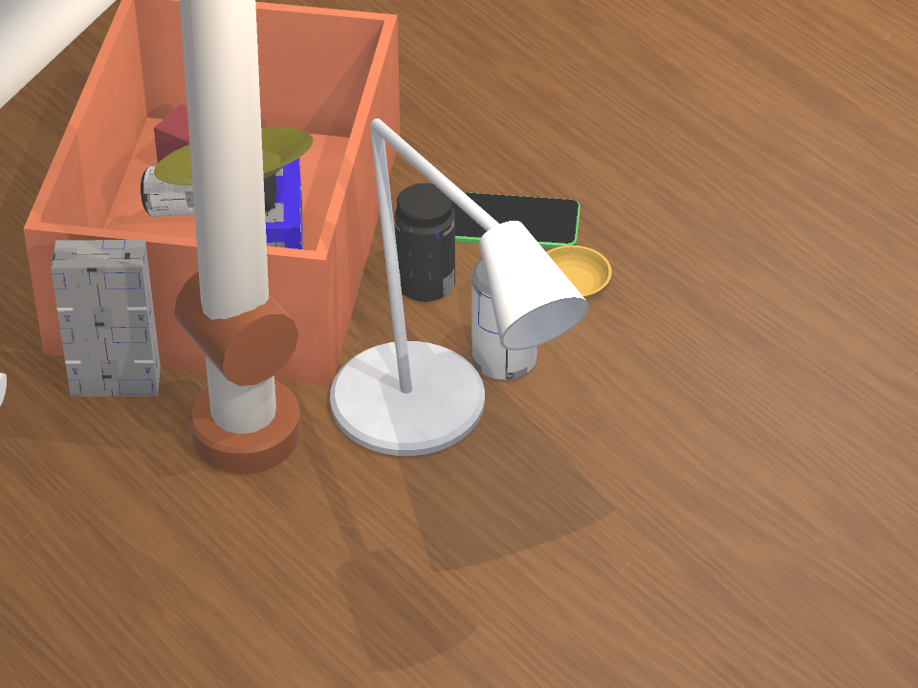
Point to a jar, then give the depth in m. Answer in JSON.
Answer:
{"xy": [426, 242], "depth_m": 2.546}

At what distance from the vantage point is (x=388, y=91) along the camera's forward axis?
8.813ft

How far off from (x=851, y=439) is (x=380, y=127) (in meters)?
0.569

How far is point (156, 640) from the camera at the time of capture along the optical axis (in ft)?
7.492

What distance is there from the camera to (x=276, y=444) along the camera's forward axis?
7.941 ft

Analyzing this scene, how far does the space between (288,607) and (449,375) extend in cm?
32.4

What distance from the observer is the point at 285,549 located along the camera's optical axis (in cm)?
236.3

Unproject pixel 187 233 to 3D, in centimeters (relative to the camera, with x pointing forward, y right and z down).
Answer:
(268.5, -29.1, -11.9)

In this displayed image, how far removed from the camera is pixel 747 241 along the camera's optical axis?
268.0cm

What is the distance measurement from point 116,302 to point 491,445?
393 millimetres

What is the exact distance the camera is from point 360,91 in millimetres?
2755

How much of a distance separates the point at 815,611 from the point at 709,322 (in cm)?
39.5

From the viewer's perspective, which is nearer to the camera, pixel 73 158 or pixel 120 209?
pixel 73 158

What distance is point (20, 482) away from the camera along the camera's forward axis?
2.427m

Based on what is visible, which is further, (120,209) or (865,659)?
(120,209)

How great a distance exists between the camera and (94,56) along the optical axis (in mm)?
2915

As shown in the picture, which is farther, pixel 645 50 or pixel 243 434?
pixel 645 50

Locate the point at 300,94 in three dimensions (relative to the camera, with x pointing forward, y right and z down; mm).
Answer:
(2771, -175, -277)
